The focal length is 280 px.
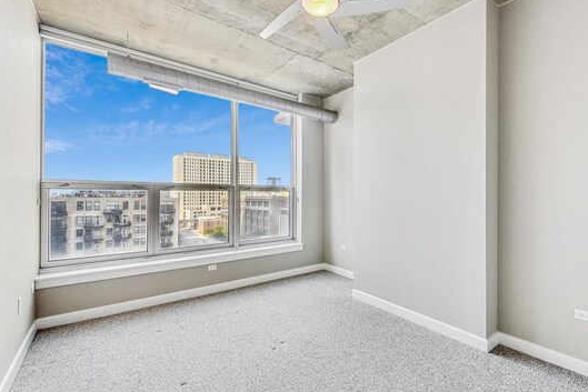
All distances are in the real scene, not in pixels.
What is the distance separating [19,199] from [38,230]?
87cm

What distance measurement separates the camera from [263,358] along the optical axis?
243 centimetres

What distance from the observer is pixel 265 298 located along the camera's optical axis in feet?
12.5

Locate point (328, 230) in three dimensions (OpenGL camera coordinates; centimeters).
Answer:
(64, -63, -513)

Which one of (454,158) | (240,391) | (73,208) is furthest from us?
(73,208)

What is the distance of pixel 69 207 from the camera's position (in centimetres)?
340

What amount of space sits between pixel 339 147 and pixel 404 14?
2356 millimetres

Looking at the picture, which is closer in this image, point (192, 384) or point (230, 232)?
point (192, 384)

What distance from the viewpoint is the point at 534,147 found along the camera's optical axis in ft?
7.72

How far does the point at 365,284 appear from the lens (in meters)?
3.61

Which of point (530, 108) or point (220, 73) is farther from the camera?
point (220, 73)

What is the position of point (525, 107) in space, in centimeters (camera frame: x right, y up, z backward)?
(204, 78, -240)

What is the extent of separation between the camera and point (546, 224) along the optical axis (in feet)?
7.50

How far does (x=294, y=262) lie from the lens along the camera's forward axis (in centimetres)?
484

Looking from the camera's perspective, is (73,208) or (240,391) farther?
(73,208)

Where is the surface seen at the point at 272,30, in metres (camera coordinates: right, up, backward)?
(-0.16, 1.31, -2.25)

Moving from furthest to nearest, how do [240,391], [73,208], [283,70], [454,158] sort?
[283,70]
[73,208]
[454,158]
[240,391]

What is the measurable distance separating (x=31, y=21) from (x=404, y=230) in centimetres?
425

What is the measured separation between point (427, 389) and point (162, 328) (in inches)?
99.9

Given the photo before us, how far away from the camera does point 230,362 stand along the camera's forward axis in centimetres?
239

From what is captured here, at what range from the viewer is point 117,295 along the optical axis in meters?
3.42

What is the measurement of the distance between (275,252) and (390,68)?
309cm

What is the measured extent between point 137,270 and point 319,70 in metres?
3.54
